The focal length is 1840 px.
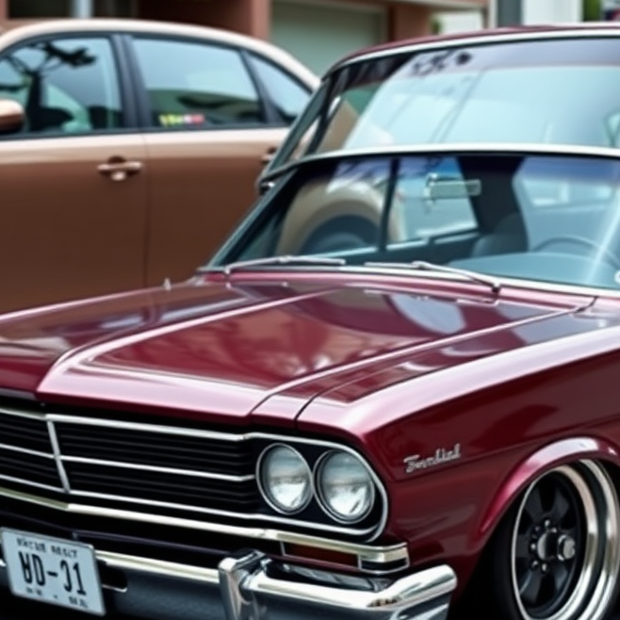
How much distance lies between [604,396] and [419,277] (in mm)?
885

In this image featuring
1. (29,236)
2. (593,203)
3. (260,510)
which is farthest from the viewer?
(29,236)

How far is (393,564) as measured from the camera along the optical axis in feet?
13.8

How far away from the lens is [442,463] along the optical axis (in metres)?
4.30

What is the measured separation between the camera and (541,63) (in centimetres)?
599

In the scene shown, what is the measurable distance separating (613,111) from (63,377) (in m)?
2.04

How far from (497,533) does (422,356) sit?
0.48 metres

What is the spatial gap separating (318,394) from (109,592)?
77cm

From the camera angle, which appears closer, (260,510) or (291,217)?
(260,510)

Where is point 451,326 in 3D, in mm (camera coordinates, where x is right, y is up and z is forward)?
(377, -44, 4903)

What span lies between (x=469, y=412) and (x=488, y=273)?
1.17 m

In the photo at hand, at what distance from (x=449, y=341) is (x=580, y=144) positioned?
1.18 meters

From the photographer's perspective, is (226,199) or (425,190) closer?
(425,190)

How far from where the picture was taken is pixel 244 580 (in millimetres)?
4248

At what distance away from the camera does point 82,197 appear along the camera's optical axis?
905 cm

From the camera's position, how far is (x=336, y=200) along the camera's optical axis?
6.00m

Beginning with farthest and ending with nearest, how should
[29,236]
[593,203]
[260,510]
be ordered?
[29,236] > [593,203] > [260,510]

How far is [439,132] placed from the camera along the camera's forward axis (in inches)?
235

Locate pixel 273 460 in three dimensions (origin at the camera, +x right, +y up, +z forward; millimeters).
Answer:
(-85, -351, 4286)

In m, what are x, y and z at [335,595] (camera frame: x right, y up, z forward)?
(0.06, -0.65, 4.16)

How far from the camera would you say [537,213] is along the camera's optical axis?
5.56 meters

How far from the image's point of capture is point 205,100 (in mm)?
9734
